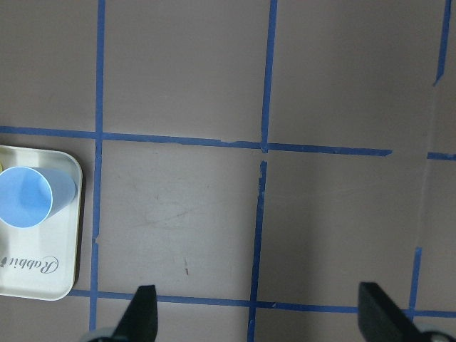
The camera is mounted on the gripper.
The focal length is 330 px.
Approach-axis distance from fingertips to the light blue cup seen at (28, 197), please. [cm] 29.8 centimeters
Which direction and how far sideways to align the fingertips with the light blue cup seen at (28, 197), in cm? 29.3 centimeters left
